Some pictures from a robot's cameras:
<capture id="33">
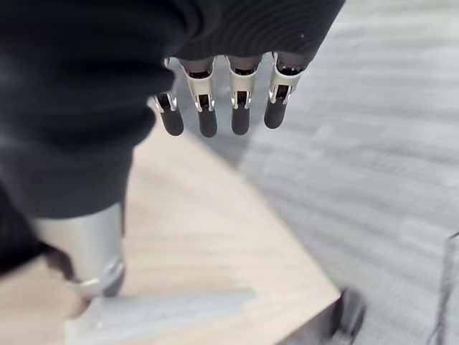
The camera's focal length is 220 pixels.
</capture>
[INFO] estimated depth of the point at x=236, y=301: 17.6 centimeters
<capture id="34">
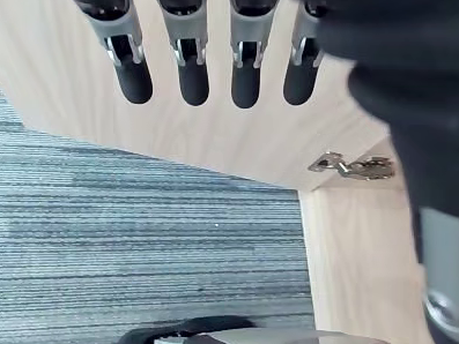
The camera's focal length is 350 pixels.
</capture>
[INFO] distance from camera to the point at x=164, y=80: 33.6 centimeters
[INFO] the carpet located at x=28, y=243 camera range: 50.4 centimeters
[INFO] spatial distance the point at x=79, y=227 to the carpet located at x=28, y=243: 6.9 centimeters
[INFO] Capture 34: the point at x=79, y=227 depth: 52.4 centimeters
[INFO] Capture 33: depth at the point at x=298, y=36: 7.3 centimeters
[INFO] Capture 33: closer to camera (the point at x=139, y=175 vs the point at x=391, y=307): the point at x=139, y=175
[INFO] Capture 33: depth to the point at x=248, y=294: 19.3 centimeters
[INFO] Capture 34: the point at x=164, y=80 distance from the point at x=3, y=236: 35.2 centimeters
